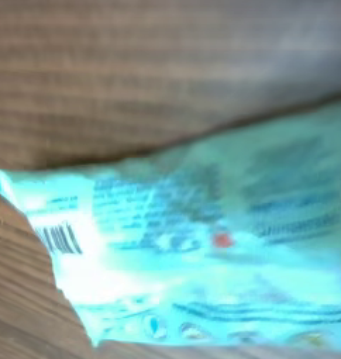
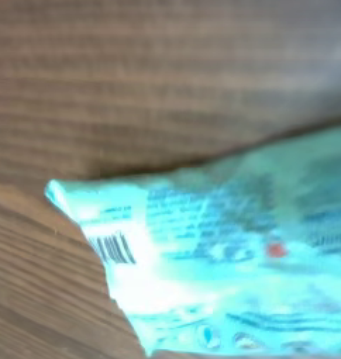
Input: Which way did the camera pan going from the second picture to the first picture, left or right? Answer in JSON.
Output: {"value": "right"}
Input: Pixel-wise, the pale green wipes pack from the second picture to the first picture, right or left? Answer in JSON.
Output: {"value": "left"}
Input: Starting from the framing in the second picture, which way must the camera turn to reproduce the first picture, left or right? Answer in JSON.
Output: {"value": "right"}
